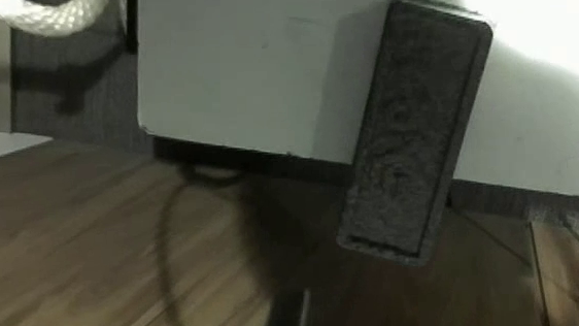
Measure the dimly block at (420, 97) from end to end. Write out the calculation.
Real size: about 12.9 cm
Edges: (379, 256), (444, 6)
Apparent size = sqrt((444 - 379)^2 + (256 - 6)^2) = 258 px
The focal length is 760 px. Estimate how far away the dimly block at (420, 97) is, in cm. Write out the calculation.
Distance = focal length * real size / apparent size = 760 * 12.9 / 258 = 38.0 cm
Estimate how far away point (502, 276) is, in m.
1.079
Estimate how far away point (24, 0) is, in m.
0.457
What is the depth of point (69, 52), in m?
1.366
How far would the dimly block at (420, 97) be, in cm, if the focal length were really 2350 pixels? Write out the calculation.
Distance = focal length * real size / apparent size = 2350 * 12.9 / 258 = 117.5 cm
